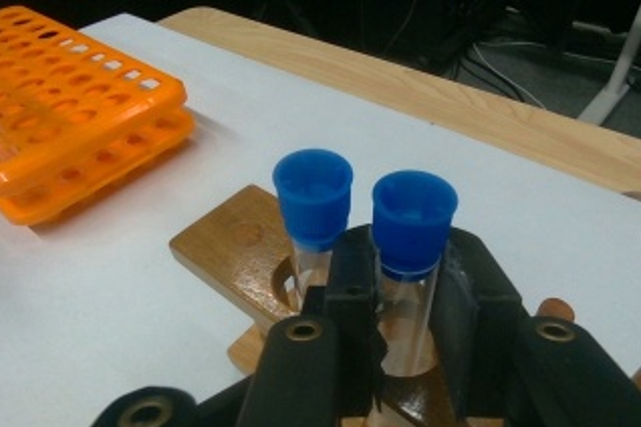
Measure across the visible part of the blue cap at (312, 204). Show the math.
Actual size ≈ 1.9 cm
Endpoints: (312, 150), (312, 250)
Size in the image = 250 - 150 = 100 px
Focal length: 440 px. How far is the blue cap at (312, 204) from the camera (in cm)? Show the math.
Distance from the camera = focal length * actual size / size in the image = 440 * 1.9 / 100 = 8.4 cm
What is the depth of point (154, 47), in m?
0.427
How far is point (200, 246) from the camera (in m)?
0.132
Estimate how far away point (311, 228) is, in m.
0.079
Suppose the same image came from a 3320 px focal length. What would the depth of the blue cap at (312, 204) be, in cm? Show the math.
Distance from the camera = focal length * actual size / size in the image = 3320 * 1.9 / 100 = 63.1 cm
